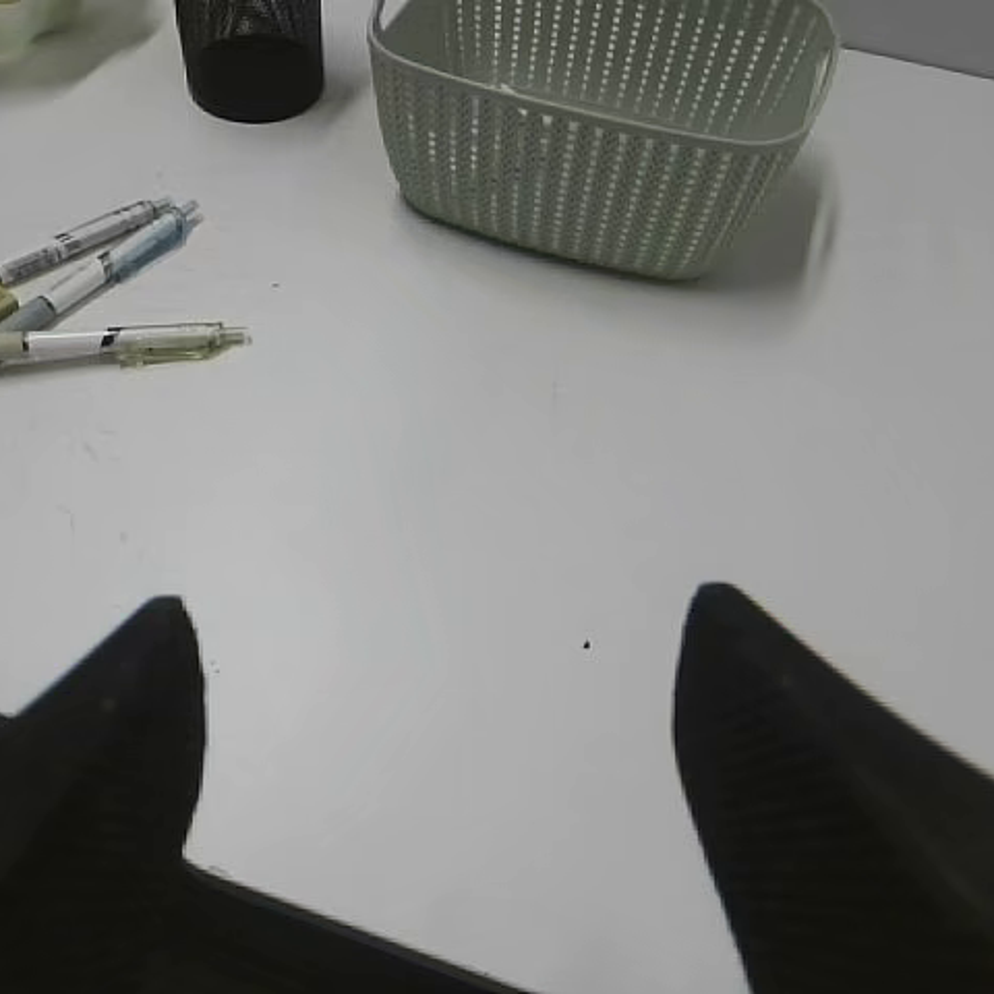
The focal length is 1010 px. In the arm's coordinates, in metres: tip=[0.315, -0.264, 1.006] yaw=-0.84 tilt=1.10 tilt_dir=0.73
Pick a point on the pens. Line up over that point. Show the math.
Pens: pixel (59, 301)
Going straight down, the gripper lands: below the picture
Offset right in the picture ≈ -0.164 m
Offset up in the picture ≈ 0.288 m
Picture right, in the arm's axes = (cos(yaw), sin(yaw)) = (cos(-0.84), sin(-0.84)) = (0.667, -0.745)
Picture up, in the arm's axes = (-sin(yaw), cos(yaw)) = (0.745, 0.667)
Move = offset right * picture right + offset up * picture up = -0.164 * (0.667, -0.745) + 0.288 * (0.745, 0.667) = (0.105, 0.314) m
Goal = tip + move = (0.315, -0.264) + (0.105, 0.314) = (0.420, 0.050) m
Distance to move = sqrt(0.105^2 + 0.314^2) = 0.331 m
Lined up to begin with (within 0.02 m)? 0.331 >= 0.02, so no
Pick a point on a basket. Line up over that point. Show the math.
Basket: pixel (597, 145)
Going straight down, the gripper lands: below the picture
Offset right in the picture ≈ 0.072 m
Offset up in the picture ≈ 0.319 m
Picture right, in the arm's axes = (cos(yaw), sin(yaw)) = (cos(-0.84), sin(-0.84)) = (0.667, -0.745)
Picture up, in the arm's axes = (-sin(yaw), cos(yaw)) = (0.745, 0.667)
Move = offset right * picture right + offset up * picture up = 0.072 * (0.667, -0.745) + 0.319 * (0.745, 0.667) = (0.286, 0.159) m
Goal = tip + move = (0.315, -0.264) + (0.286, 0.159) = (0.601, -0.105) m
Distance to move = sqrt(0.286^2 + 0.159^2) = 0.327 m
Lined up to begin with (within 0.02 m)? 0.327 >= 0.02, so no
